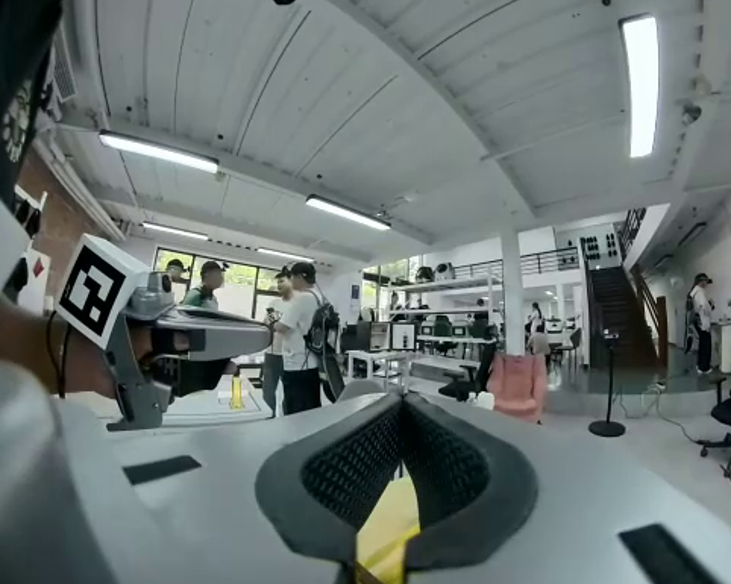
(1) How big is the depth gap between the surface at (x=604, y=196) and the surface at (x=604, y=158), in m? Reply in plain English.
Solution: Approximately 0.48 m.
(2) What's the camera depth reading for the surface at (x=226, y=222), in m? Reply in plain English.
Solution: That's 4.03 m.
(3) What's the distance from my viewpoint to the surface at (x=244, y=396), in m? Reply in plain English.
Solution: Around 1.18 m.
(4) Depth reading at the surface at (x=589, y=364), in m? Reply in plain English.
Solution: Estimated at 3.03 m.
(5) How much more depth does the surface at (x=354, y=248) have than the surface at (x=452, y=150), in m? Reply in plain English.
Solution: 3.39 m behind.
